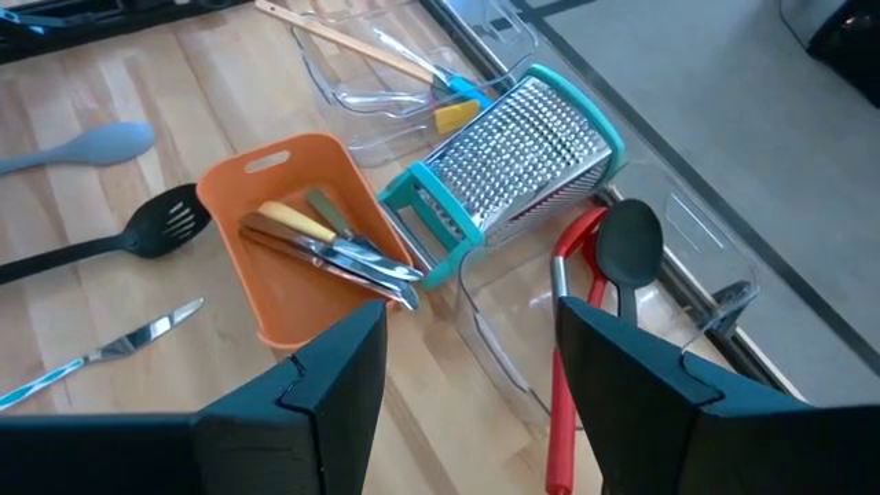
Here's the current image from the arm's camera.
Q: Using a heat-style depth colormap where near is light and far is dark, would the red spoon near x=561, y=425 or the black spoon near x=626, y=248 be the lighter patch? Answer the red spoon near x=561, y=425 or the black spoon near x=626, y=248.
A: the red spoon
Q: Which of the gripper's sides, right or left, faces away from the black spoon near x=626, y=248 from the wrist camera's view?
A: left
Q: Advising a photographer using on-camera flash on two matching objects: which risks being overexposed, the black spoon near x=626, y=248 or the red spoon near x=561, y=425?
A: the red spoon
Q: Scanning the photo from top to bottom, which of the black spoon near x=626, y=248 or the red spoon near x=561, y=425 would you reach first?
A: the black spoon
